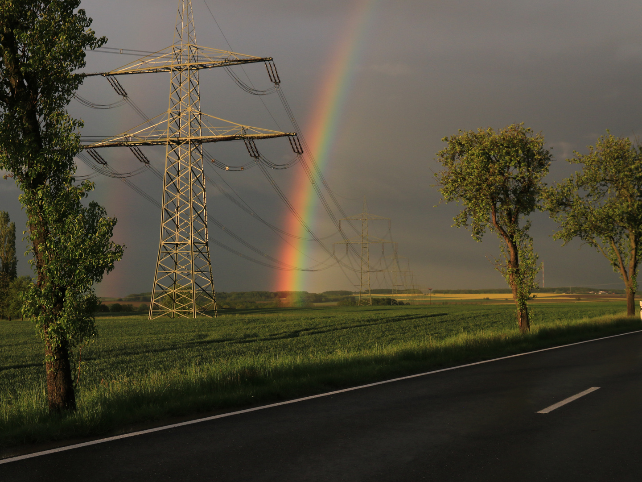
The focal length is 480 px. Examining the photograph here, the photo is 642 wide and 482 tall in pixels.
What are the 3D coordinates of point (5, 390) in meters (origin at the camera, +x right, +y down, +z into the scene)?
(-9.99, 4.74, 14.95)

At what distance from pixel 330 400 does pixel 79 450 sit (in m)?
4.66

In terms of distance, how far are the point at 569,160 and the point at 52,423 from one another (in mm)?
39451

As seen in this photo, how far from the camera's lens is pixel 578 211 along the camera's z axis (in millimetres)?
36337

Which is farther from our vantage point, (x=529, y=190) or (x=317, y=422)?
(x=529, y=190)

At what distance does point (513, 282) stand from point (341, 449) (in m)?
20.1

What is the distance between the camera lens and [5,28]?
8.34m

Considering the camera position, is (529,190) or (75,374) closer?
(75,374)

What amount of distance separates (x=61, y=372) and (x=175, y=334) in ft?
91.0

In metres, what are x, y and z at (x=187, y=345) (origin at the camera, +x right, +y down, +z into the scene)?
(-8.01, 6.26, 28.57)

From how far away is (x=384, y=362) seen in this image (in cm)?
1399

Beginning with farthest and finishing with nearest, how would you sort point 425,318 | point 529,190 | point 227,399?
1. point 425,318
2. point 529,190
3. point 227,399

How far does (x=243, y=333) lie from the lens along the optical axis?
3572 cm

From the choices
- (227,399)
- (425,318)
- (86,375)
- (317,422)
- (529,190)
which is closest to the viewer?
(317,422)

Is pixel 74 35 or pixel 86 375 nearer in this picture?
pixel 74 35

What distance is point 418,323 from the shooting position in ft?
142

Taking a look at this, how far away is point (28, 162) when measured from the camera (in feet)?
27.9

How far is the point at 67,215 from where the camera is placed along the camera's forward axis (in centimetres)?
846

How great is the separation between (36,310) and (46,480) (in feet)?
12.4

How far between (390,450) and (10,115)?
850cm

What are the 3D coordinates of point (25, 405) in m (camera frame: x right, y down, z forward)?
(-5.51, 3.06, 8.80)

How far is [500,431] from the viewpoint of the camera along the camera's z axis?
7.21 m

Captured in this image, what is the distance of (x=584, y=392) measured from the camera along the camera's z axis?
396 inches
